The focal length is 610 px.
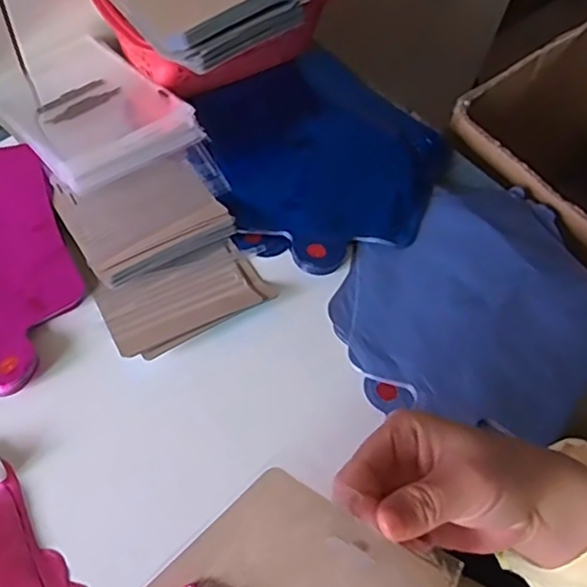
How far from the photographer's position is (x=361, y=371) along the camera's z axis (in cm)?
46.0

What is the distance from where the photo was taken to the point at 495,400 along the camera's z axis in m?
0.466

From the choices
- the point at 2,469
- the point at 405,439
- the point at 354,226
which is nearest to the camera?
the point at 405,439

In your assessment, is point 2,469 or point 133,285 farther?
point 133,285

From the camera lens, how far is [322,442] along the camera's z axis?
43.3 cm

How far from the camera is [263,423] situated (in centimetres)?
43.4

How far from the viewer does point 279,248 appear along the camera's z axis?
0.517 meters

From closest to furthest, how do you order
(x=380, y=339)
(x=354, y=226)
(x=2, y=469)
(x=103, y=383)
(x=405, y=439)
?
(x=405, y=439) < (x=2, y=469) < (x=103, y=383) < (x=380, y=339) < (x=354, y=226)

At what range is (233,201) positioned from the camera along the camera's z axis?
534 millimetres

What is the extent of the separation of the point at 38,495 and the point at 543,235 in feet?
1.555

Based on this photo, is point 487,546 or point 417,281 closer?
point 487,546

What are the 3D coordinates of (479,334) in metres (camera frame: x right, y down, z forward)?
(0.146, 0.033, 0.489)

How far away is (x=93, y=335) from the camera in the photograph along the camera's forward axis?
0.450 meters

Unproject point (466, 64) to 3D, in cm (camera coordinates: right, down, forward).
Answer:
(38.8, -51.5, 145.1)

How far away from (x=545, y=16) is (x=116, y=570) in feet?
5.314

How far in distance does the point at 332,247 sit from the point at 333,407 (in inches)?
5.63

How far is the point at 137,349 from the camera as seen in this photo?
0.437 meters

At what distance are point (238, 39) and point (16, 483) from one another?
379mm

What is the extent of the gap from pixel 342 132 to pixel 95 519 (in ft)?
1.317

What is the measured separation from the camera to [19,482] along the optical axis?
0.388 m

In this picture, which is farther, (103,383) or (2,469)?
(103,383)

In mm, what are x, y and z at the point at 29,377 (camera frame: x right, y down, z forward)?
(-192, 61, 427)

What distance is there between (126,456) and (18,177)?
0.263 meters
